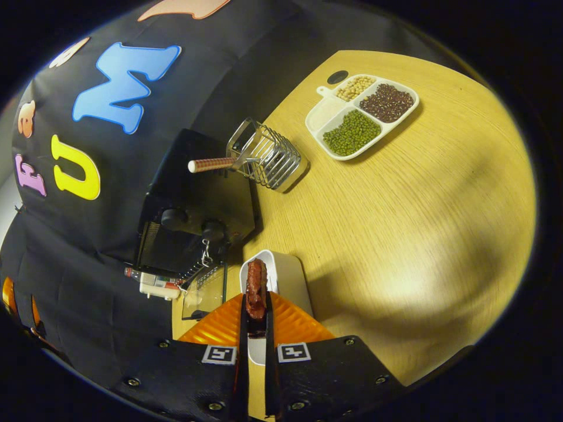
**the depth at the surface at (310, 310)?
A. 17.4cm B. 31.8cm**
A.

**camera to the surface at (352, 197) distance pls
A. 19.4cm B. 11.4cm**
A.

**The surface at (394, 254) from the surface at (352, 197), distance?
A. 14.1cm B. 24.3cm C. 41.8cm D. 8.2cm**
D.

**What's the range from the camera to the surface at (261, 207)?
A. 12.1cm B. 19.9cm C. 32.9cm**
C.

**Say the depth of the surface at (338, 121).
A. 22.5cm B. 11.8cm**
A.

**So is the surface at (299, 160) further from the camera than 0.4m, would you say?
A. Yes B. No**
B.

